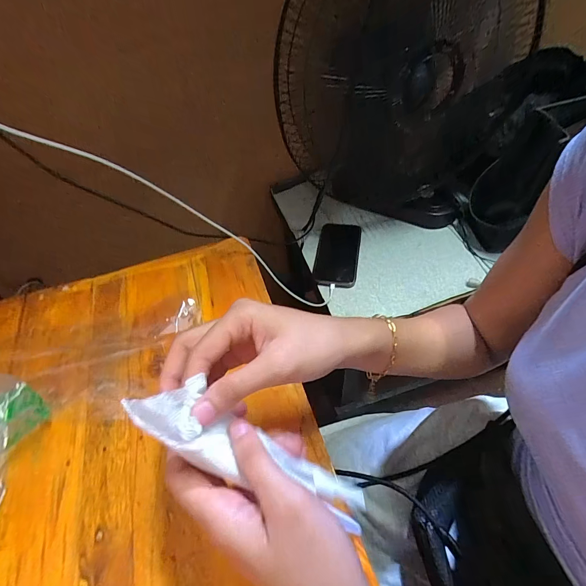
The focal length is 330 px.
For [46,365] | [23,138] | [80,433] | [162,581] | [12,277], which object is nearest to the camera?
[162,581]

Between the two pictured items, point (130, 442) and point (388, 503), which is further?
point (388, 503)

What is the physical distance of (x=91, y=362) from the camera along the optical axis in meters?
0.360

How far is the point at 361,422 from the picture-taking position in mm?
536

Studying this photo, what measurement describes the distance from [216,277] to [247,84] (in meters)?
0.284

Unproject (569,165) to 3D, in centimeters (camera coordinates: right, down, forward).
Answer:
(17.5, -8.1, 20.8)

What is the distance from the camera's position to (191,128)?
0.628 metres

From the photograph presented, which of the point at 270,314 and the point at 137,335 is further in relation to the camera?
the point at 137,335

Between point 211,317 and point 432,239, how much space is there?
1.495 feet

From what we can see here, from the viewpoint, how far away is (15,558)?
0.263 metres

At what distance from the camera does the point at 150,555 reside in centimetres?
26.0

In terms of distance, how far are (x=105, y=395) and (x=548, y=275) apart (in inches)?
16.40

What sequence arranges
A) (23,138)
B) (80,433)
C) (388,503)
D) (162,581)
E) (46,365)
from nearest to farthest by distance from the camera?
(162,581), (23,138), (80,433), (46,365), (388,503)

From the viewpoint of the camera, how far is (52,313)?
0.411m

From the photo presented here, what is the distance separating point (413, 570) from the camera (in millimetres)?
408

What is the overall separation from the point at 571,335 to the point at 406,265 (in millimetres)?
410

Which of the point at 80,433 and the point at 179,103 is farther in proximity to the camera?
the point at 179,103

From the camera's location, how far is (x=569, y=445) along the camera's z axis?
0.196m

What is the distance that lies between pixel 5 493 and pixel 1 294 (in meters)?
0.695

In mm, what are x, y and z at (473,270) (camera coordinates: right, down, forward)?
(314, -39, 571)

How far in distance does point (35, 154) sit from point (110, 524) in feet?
1.091

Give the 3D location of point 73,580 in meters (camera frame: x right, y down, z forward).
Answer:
(-0.169, 0.222, 0.254)

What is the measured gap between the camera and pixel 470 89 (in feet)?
1.869
